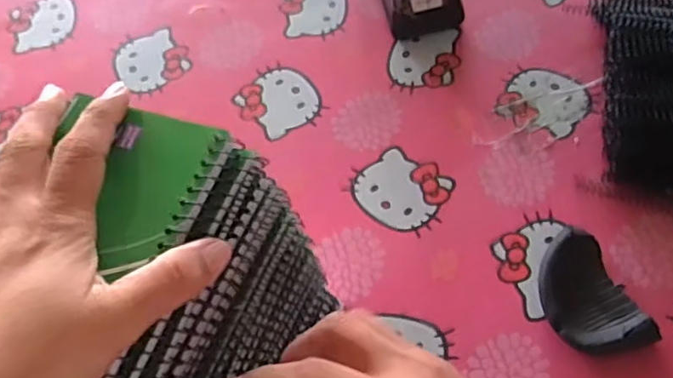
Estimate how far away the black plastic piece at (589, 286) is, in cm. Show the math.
Edges: (564, 228), (647, 345)
Real size ≈ 11.4 cm
Size in pixels = √((647 − 564)² + (345 − 228)²) = 143 px
Focal length ≈ 630 px
Depth = focal length × real size ÷ size in pixels = 630 × 11.4 ÷ 143 = 50.2 cm
